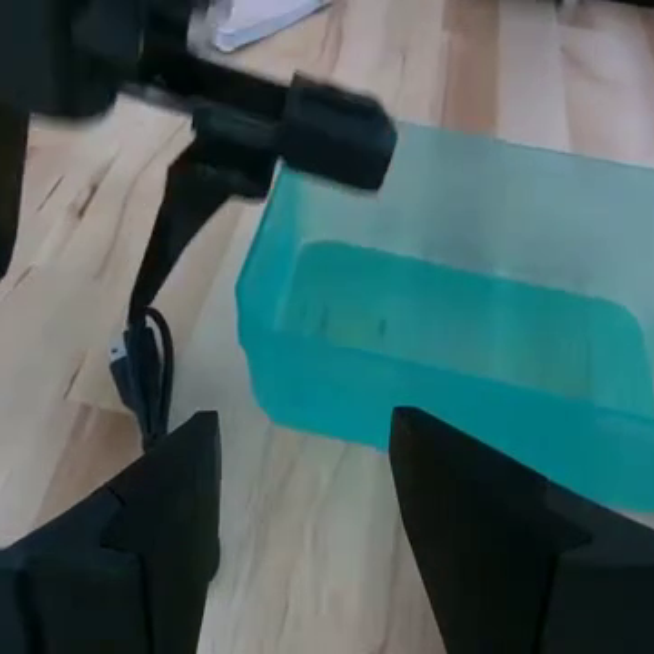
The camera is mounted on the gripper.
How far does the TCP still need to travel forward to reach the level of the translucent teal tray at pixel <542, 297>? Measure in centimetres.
17.5 centimetres

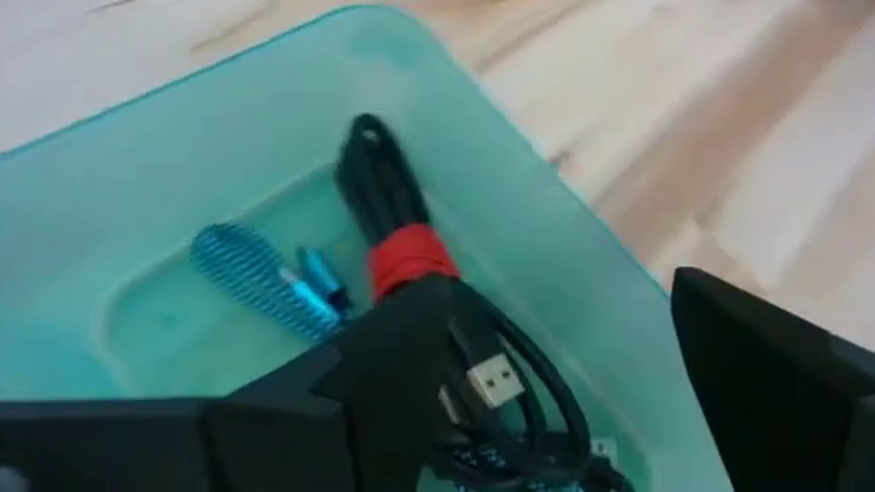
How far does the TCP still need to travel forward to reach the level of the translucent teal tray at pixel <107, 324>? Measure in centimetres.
3.9 centimetres

